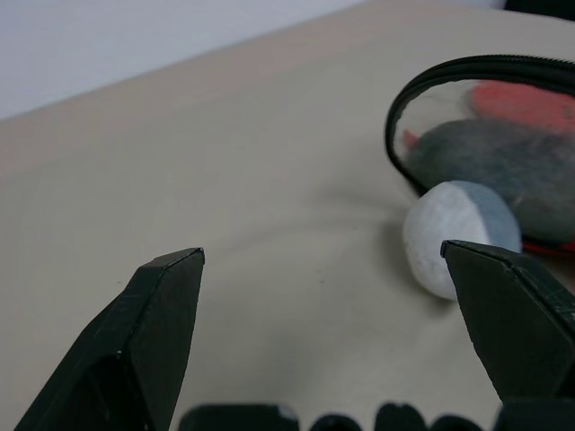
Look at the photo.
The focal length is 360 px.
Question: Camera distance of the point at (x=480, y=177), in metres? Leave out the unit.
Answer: 0.171

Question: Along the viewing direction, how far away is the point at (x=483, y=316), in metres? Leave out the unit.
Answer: 0.084

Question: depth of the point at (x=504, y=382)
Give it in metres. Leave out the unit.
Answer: 0.075

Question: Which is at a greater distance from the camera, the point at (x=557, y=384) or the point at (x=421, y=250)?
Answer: point at (x=421, y=250)

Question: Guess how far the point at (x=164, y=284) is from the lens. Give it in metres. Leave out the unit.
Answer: 0.074

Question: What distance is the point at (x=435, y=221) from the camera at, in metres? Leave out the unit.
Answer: 0.165

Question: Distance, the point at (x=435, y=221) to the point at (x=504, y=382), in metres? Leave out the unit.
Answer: 0.099

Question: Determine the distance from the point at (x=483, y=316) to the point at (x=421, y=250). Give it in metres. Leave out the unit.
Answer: 0.083

